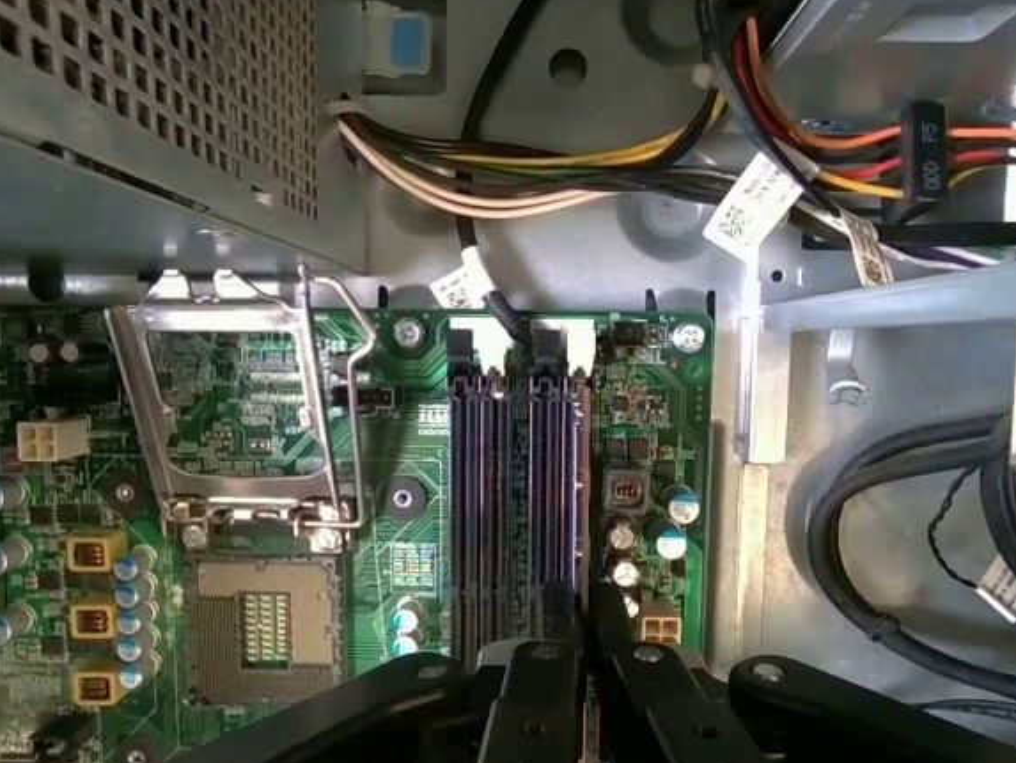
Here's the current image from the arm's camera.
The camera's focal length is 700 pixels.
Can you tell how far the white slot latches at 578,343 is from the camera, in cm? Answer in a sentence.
In this image, the depth of the white slot latches at 578,343 is roughly 16.5 centimetres.
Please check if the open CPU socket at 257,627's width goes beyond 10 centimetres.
No.
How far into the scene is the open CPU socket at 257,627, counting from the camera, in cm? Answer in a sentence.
The open CPU socket at 257,627 has a depth from the camera of 18.9 centimetres.
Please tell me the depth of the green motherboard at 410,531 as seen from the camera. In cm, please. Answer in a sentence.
In camera coordinates, the green motherboard at 410,531 has a depth of 18.7 centimetres.
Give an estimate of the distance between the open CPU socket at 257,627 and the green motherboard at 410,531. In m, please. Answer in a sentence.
Taking depth into account, the open CPU socket at 257,627 and the green motherboard at 410,531 are 0.050 metres apart.
